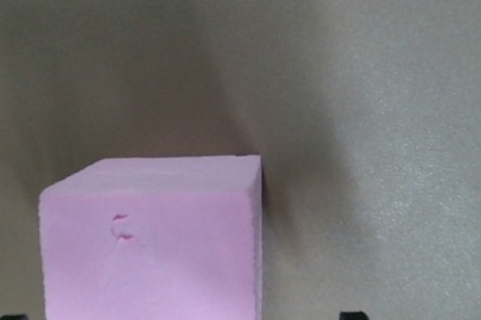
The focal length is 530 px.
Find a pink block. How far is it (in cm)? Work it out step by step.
Position in the image: (151, 242)
Endpoints: (44, 273), (259, 273)
Apparent size = 259 − 44 = 215 px
Actual size ≈ 6.0 cm
Depth = focal length × actual size ÷ apparent size = 530 × 6.0 ÷ 215 = 14.8 cm
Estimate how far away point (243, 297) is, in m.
0.142
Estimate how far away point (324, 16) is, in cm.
19.2
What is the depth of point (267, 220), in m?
0.204
